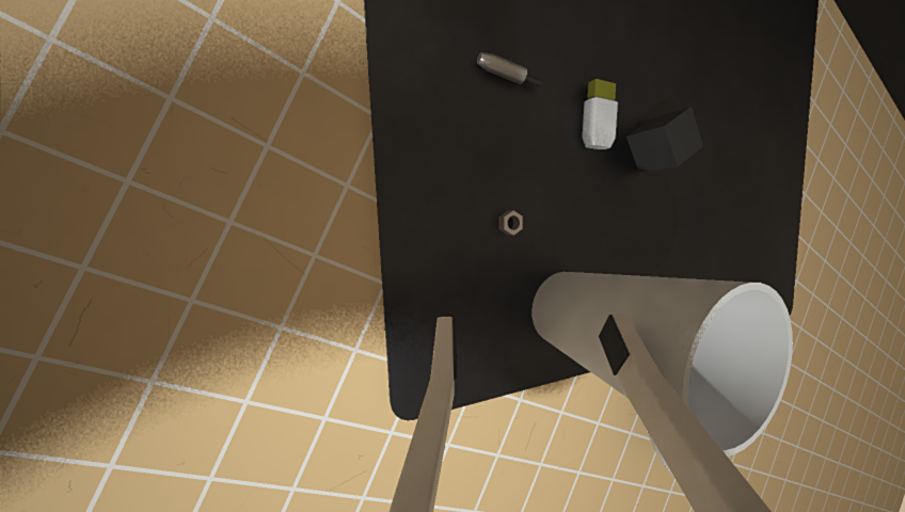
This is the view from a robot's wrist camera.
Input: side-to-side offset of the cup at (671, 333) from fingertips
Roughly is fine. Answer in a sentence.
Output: Relative to the jaws, the side-to-side position of the cup at (671, 333) is 5 cm to the right.
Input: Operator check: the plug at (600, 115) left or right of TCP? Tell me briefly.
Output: The plug at (600, 115) is positioned to the gripper's right.
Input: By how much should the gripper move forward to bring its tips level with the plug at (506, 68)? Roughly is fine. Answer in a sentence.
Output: Depth-wise, along the approach, the plug at (506, 68) lies in front of the fingers by 13 cm.
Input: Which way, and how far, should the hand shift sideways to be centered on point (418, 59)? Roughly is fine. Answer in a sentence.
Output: Laterally, point (418, 59) lies away from the gripper tips by 5 cm to the left.
